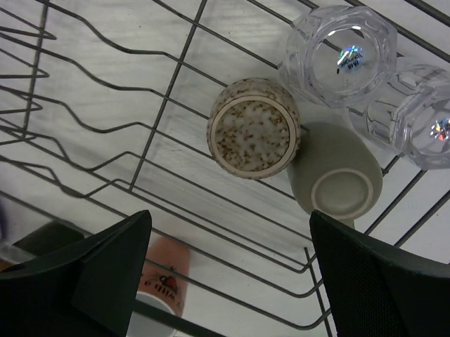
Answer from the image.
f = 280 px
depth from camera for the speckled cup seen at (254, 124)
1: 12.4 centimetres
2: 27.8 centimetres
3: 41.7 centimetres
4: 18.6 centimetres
4

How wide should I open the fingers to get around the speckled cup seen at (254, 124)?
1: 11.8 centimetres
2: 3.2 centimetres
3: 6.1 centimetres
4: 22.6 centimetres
3

